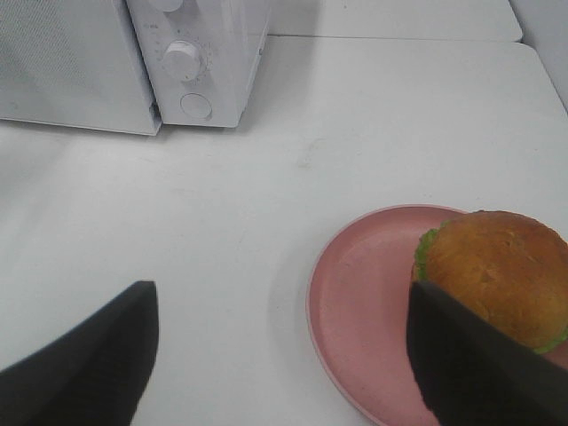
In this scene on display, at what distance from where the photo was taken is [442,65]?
63.1 centimetres

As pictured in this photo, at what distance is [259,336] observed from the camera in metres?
0.367

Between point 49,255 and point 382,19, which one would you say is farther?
point 382,19

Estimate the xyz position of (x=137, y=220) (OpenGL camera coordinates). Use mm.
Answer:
(-151, -25, -455)

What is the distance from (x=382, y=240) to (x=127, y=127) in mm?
339

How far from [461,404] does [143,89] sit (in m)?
0.481

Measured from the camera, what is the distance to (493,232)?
11.18 inches

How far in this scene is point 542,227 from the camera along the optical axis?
28.5 centimetres

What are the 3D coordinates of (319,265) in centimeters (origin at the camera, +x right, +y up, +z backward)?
(3.0, -6.0, -38.0)

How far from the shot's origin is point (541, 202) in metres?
0.458

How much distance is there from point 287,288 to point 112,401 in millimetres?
314

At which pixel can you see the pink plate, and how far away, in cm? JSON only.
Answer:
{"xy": [364, 293], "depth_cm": 38.1}

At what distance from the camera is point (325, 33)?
702 millimetres

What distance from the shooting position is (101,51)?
1.550 ft

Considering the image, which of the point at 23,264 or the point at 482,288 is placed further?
the point at 23,264

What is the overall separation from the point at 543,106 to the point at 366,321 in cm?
39.3

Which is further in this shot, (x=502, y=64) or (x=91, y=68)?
(x=502, y=64)

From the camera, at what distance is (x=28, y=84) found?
1.686ft
